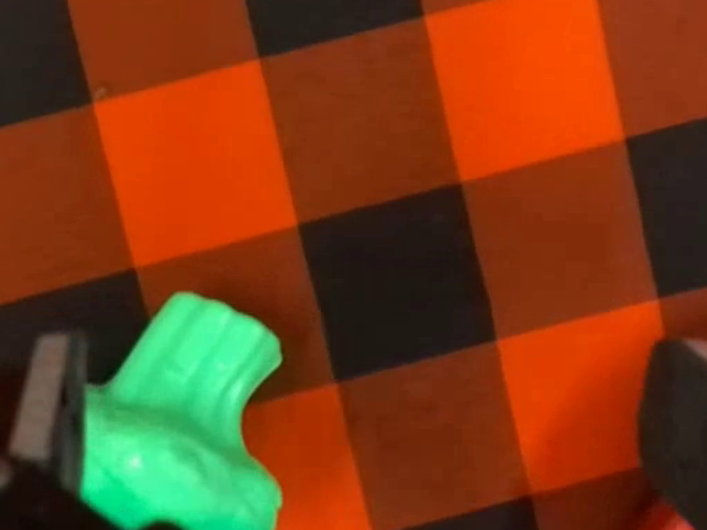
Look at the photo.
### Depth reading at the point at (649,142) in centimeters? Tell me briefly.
About 26.0 cm.

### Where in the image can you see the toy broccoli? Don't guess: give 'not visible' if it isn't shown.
(185,436)

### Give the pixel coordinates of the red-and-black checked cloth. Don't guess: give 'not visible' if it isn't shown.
(353,276)

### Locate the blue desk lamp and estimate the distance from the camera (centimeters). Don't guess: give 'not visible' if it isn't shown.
not visible

